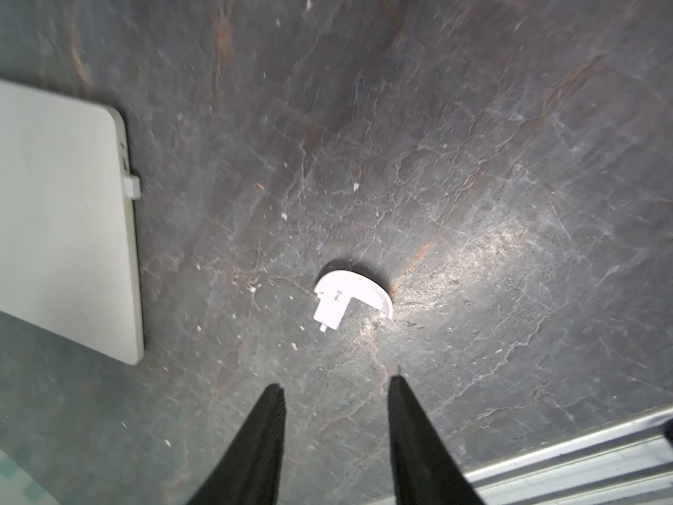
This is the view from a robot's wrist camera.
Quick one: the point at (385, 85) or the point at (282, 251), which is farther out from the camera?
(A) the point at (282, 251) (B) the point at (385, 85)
A
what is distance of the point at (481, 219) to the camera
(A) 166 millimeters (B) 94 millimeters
A
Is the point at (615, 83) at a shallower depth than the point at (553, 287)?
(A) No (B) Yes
B
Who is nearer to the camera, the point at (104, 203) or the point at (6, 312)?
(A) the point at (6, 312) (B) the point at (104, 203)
B
